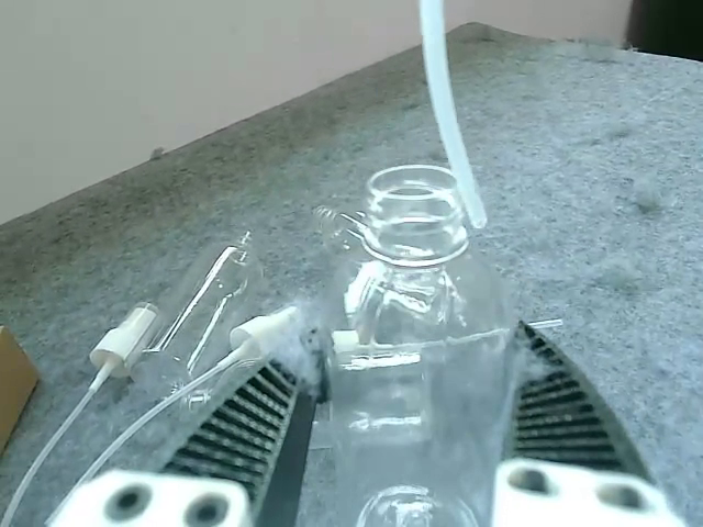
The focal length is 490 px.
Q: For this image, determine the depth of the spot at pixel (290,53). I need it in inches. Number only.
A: 21.0
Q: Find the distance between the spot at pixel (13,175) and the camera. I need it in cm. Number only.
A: 40.5
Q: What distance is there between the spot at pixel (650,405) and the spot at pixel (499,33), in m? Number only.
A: 0.571
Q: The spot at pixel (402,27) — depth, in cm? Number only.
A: 62.8
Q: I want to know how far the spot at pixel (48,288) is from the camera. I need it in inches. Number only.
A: 13.4
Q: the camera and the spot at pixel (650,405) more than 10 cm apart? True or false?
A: True
